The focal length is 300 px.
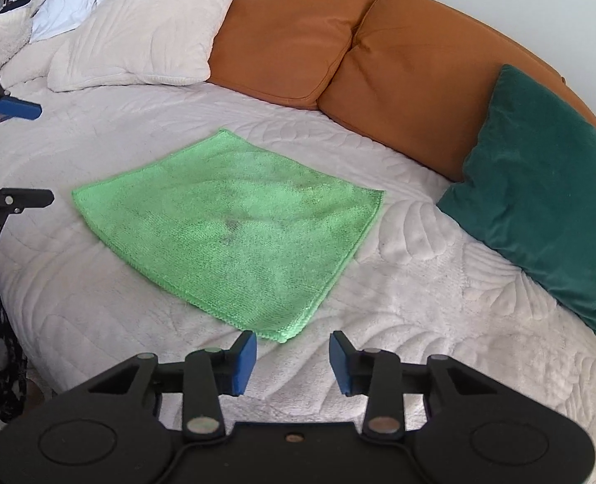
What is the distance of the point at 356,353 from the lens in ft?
0.34

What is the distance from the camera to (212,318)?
0.651 feet

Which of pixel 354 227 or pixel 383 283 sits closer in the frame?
pixel 383 283

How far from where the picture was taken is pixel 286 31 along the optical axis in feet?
1.85

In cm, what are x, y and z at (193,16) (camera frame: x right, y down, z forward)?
(-21.4, -47.7, 48.7)

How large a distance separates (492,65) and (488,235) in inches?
14.84

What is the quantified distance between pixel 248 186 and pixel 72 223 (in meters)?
0.18

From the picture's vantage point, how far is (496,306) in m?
0.30

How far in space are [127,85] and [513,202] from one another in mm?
729

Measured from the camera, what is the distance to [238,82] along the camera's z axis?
58.2 centimetres

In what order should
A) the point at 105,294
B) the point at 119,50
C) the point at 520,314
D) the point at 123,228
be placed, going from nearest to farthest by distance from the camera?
the point at 105,294 < the point at 123,228 < the point at 520,314 < the point at 119,50

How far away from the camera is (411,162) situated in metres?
0.52

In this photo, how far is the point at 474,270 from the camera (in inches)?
12.86

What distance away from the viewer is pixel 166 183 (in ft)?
0.98

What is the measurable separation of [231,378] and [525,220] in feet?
1.40

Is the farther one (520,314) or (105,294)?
(520,314)

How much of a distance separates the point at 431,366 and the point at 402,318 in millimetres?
162

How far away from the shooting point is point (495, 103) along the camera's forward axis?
41.3 centimetres

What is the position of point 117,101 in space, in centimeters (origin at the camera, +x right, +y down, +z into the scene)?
(-32.9, -26.6, 45.3)

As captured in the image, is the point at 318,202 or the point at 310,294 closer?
the point at 310,294

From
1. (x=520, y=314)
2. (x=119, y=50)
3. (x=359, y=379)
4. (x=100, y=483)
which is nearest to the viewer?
(x=100, y=483)

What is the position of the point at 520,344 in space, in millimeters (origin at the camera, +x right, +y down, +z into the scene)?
(242, 106, 256)

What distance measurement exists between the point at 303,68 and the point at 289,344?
56.5cm
